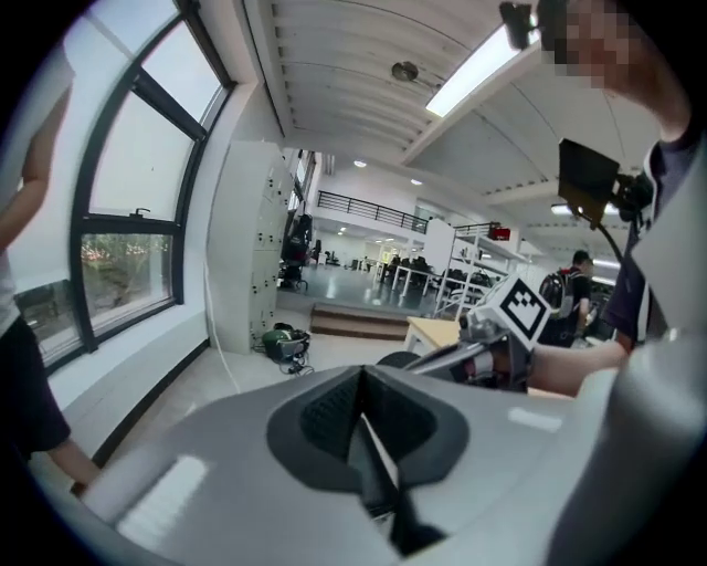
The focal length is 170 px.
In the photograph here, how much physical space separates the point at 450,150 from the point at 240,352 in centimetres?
350.5

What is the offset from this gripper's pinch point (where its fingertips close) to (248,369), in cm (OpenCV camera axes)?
(-90.9, 65.9, 102.9)

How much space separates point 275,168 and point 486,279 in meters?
3.46

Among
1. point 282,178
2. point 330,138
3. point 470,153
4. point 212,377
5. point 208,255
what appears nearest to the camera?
point 212,377

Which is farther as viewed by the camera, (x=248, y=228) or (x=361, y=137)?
(x=361, y=137)

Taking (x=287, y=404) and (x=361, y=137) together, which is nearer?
(x=287, y=404)

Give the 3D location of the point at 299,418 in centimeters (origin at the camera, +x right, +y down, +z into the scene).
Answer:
(-2.7, 6.3, 6.3)

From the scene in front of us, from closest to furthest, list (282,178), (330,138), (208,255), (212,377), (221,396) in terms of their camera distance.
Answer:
(221,396), (212,377), (208,255), (282,178), (330,138)

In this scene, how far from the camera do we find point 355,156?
2.23 meters

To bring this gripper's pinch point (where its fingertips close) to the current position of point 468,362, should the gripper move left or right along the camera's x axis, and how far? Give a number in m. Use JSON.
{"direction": "right", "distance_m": 0.137}

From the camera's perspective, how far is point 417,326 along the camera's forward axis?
2.936 feet

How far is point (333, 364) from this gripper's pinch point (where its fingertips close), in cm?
159.9

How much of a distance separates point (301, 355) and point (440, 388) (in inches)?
62.76

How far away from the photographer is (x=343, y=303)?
2.60 meters

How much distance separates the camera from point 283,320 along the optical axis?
2105mm

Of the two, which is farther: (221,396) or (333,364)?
(333,364)

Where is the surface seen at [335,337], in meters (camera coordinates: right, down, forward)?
(-0.280, 0.682, 2.019)

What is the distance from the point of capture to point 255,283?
1308 mm

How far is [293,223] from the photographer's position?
2541 millimetres

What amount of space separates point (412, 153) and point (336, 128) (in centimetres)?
115.7

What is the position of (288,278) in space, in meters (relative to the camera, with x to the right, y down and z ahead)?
(-1.167, -0.089, 2.709)

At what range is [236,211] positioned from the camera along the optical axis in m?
1.06

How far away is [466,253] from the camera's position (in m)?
2.62

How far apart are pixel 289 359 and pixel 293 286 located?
161.0 centimetres

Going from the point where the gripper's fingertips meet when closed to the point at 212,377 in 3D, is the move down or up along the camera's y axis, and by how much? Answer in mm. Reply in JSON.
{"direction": "down", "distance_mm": 657}

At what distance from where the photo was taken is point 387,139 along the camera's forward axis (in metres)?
2.00

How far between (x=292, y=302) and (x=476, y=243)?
3031 mm
